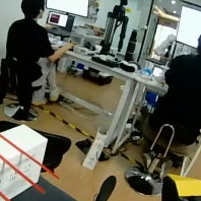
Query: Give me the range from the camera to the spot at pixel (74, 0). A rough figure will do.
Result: approximately 228 centimeters
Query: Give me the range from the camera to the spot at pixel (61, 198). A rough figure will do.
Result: approximately 38 centimeters
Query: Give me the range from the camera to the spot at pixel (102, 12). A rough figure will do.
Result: approximately 551 centimeters
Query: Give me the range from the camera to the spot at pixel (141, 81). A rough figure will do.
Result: approximately 173 centimeters
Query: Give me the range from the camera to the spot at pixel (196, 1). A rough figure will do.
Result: approximately 505 centimeters
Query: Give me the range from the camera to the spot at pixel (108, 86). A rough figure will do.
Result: approximately 412 centimeters
